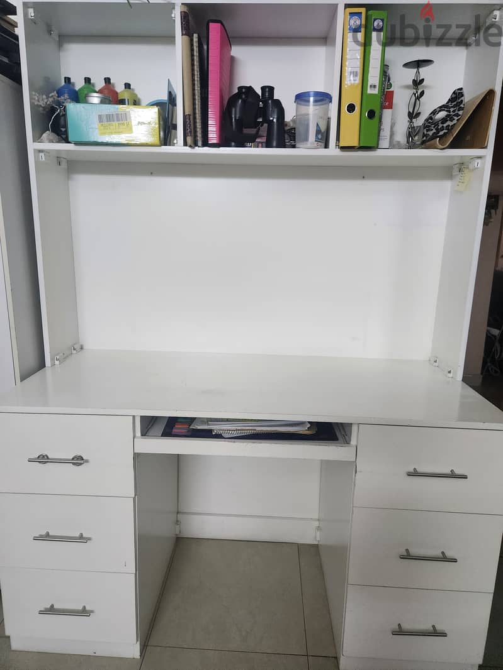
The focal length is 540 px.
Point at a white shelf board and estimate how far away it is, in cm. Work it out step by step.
Location: (264, 155)
Endpoints: (32, 145), (481, 155)
Size in the image = sqrt((481 - 32)**2 + (155 - 145)**2) = 449 px
Real size ~ 109.6 cm
Distance from the camera = focal length * real size / size in the image = 540 * 109.6 / 449 = 131.8 cm
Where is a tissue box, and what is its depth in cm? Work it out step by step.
Location: (113, 124)
Endpoints: (67, 121), (160, 127)
Size in the image = sqrt((160 - 67)**2 + (127 - 121)**2) = 93 px
Real size ~ 21.4 cm
Distance from the camera = focal length * real size / size in the image = 540 * 21.4 / 93 = 124.3 cm
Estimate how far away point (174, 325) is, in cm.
157.4
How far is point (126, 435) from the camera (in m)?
1.19
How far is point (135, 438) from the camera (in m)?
1.20
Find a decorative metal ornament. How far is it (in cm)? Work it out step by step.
Location: (415, 98)
Endpoints: (410, 148), (419, 58)
Size in the image = sqrt((419 - 410)**2 + (148 - 58)**2) = 90 px
Real size ~ 22.8 cm
Distance from the camera = focal length * real size / size in the image = 540 * 22.8 / 90 = 136.8 cm
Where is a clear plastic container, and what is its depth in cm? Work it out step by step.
Location: (311, 119)
Endpoints: (309, 148), (314, 90)
Size in the image = sqrt((314 - 309)**2 + (148 - 90)**2) = 58 px
Real size ~ 13.4 cm
Distance from the camera = focal length * real size / size in the image = 540 * 13.4 / 58 = 124.8 cm
